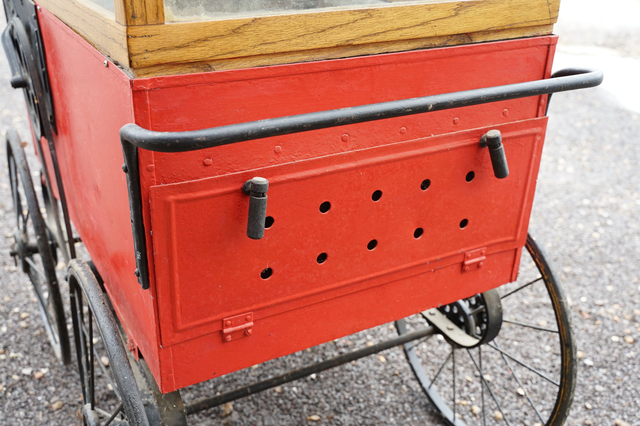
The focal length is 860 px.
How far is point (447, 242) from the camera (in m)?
1.45
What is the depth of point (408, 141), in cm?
131.0
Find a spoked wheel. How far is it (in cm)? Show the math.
Position in the image: (35, 249)
Opposite edges: (8, 132), (64, 362)
Size in pixels = √((64 - 8)² + (362 - 132)²) = 237 px
True size ≈ 56.4 cm
Distance = focal length · true size / size in pixels = 860 · 56.4 / 237 = 204.7 cm
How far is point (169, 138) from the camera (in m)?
1.05
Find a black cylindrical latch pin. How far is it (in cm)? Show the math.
Position in the image: (256, 206)
Opposite edges: (255, 239), (256, 177)
Size in pixels = √((256 - 255)² + (239 - 177)²) = 62 px
True size ≈ 8.2 cm
Distance = focal length · true size / size in pixels = 860 · 8.2 / 62 = 113.7 cm
